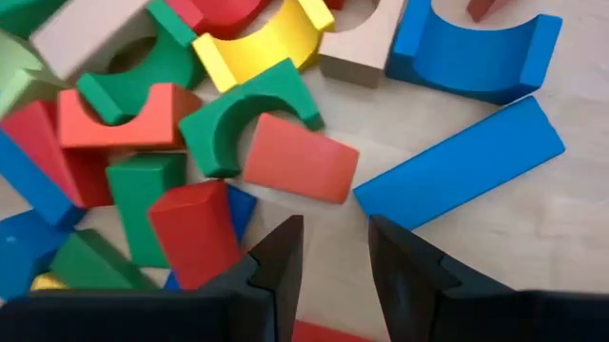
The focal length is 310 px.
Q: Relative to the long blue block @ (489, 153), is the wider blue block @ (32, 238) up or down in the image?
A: down
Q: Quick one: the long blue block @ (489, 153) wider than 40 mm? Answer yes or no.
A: no
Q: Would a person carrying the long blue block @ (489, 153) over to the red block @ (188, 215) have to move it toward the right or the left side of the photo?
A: left
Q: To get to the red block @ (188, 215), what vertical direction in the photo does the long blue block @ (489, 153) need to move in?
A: down
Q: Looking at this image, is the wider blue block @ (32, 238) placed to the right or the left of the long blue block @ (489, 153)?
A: left
